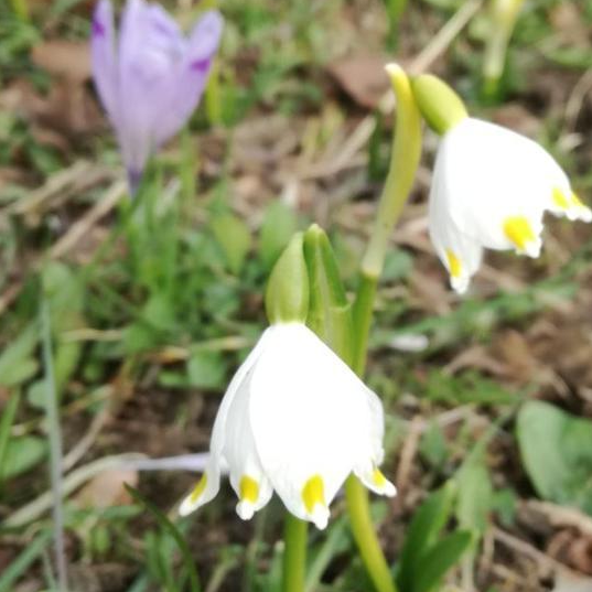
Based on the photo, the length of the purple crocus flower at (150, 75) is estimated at 3.6cm.
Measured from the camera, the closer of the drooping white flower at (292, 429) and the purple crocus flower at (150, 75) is the drooping white flower.
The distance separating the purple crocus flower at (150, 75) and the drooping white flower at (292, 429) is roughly 11.9cm.
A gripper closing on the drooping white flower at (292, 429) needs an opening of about 2.4cm.
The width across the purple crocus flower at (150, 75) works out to 2.1cm.
